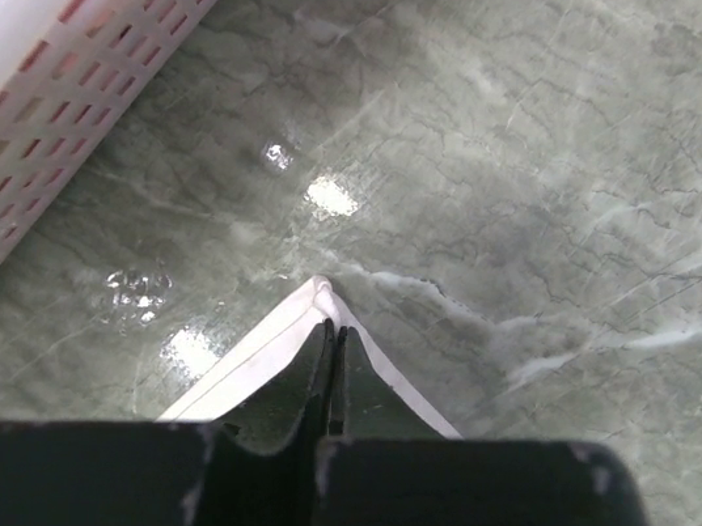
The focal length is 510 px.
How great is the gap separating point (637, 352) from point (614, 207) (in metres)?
0.046

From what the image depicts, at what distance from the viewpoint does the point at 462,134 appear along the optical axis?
155 millimetres

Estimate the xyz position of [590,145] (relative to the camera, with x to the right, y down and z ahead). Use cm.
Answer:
(7.2, -3.5, 15.3)

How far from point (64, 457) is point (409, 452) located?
0.87 inches

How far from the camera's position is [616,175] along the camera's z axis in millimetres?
153

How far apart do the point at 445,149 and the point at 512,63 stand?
1.27 inches

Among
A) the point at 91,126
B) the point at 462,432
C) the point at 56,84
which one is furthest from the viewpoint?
the point at 462,432

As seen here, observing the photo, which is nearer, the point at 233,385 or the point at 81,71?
the point at 81,71

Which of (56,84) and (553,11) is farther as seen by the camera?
(553,11)

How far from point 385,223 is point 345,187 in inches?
0.65

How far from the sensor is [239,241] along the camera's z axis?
0.161 meters

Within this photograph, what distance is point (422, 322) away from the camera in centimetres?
15.9

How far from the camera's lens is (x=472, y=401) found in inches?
6.27

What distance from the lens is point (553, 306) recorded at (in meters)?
0.156

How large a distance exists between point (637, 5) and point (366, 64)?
82 millimetres

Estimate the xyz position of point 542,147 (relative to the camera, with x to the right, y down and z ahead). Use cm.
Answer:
(5.8, -3.5, 15.4)

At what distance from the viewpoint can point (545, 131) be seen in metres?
0.154

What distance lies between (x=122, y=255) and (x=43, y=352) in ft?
0.139

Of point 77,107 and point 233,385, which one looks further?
point 233,385

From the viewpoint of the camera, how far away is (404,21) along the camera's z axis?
0.507ft

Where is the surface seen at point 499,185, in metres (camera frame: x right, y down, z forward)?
(0.045, -0.024, 0.155)

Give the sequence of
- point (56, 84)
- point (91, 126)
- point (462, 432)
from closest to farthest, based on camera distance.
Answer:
point (56, 84) → point (91, 126) → point (462, 432)

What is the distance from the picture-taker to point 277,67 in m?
0.158
